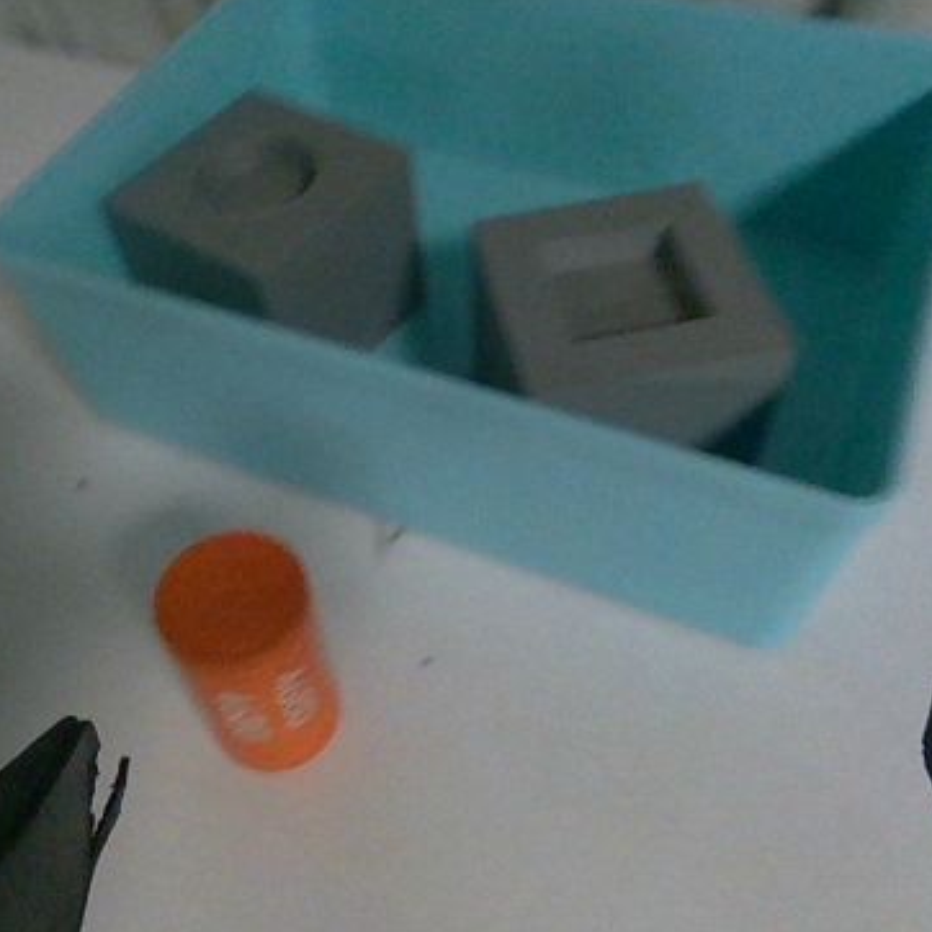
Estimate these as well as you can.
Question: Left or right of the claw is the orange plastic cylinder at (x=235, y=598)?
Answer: Left, that's it.

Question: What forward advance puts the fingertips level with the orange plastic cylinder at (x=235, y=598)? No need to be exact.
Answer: The orange plastic cylinder at (x=235, y=598): 17 centimeters.

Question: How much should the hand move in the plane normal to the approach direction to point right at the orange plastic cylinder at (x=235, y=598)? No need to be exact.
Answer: The gripper should go 5 centimeters left and 10 centimeters down.

